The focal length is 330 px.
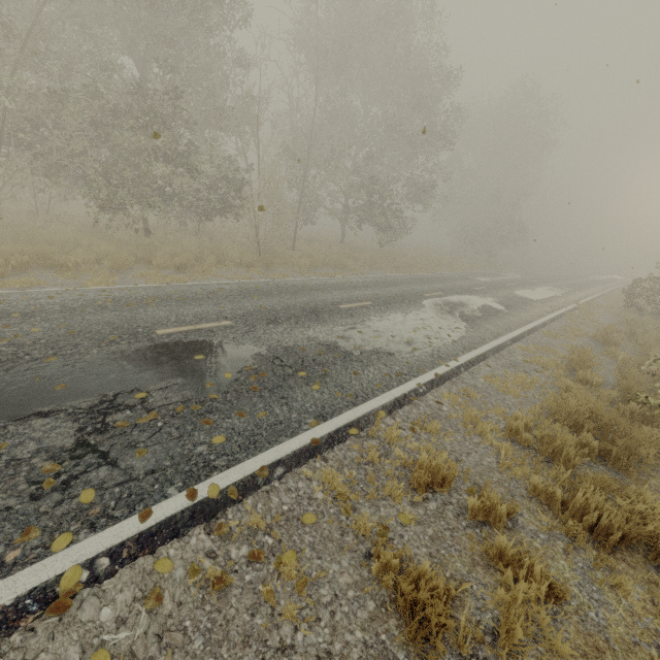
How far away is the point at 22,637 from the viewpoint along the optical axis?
6.82ft

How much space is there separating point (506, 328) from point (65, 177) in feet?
62.6

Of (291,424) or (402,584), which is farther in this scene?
(291,424)

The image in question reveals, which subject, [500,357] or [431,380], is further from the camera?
[500,357]

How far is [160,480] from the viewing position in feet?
10.5

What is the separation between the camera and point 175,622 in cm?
232

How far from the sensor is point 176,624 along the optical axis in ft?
7.57

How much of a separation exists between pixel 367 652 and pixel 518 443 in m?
3.78

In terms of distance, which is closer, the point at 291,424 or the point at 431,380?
the point at 291,424

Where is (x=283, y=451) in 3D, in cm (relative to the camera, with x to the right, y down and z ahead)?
(-55, 142, 386)

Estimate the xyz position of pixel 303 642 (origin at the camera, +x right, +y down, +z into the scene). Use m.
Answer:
(-0.19, 2.21, 2.33)

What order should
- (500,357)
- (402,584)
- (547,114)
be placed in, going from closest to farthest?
(402,584)
(500,357)
(547,114)

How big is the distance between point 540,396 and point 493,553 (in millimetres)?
4582

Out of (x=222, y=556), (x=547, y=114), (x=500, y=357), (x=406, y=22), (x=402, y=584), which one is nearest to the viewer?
(x=402, y=584)

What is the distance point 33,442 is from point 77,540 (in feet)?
4.40

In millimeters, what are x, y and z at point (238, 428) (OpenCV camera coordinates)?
(-1120, 1209, 4051)

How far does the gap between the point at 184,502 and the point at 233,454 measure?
720 mm

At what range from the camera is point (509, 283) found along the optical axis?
826 inches

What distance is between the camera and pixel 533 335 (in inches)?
428

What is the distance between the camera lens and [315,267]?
1683cm

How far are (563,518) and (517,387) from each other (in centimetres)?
357

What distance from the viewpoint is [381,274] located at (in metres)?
17.8
